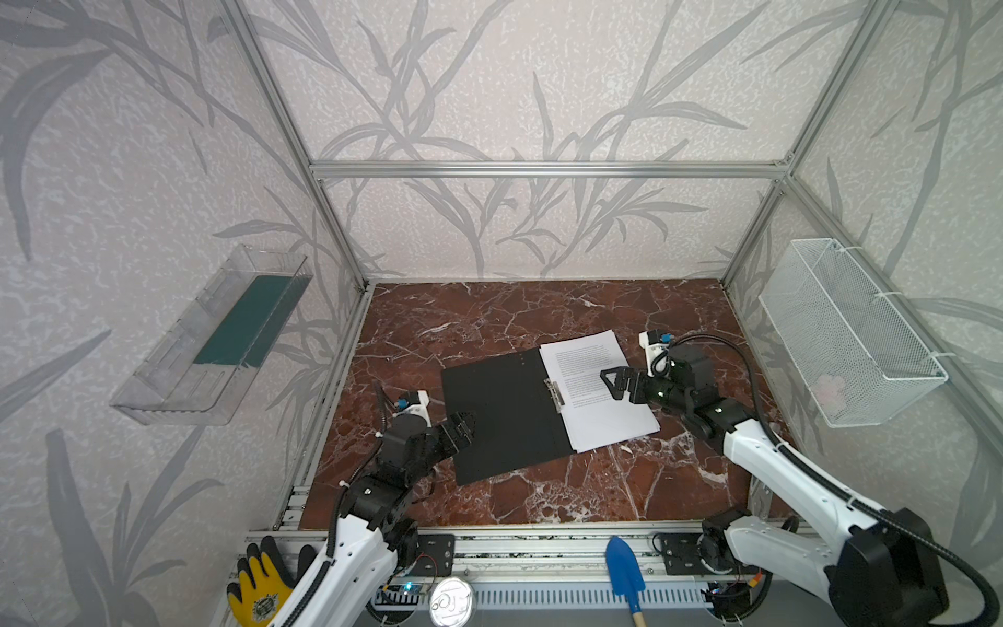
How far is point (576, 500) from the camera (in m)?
0.824
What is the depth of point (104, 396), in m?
0.522
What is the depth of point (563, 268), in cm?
124.5
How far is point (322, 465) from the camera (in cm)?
87.1
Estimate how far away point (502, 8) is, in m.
0.736
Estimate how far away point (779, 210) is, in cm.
103.8
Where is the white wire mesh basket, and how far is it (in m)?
(869, 376), 0.620 m
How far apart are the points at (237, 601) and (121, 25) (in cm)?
93.3
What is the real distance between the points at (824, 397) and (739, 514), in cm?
29.1
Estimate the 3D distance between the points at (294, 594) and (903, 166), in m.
1.172
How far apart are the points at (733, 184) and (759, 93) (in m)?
0.230
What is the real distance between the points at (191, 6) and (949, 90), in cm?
126.4
